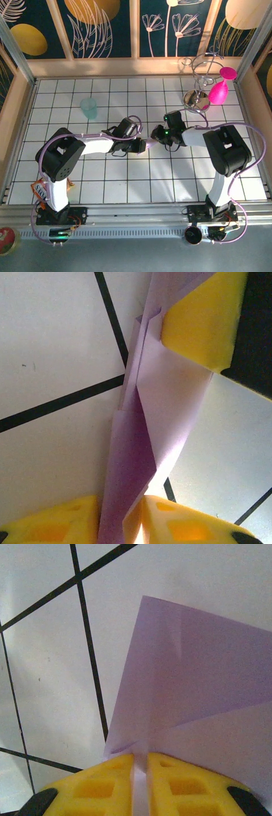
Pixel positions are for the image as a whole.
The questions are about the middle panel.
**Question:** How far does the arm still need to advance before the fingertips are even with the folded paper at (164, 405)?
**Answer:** 0.032 meters from the fingertips.

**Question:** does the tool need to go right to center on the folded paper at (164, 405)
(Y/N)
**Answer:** Y

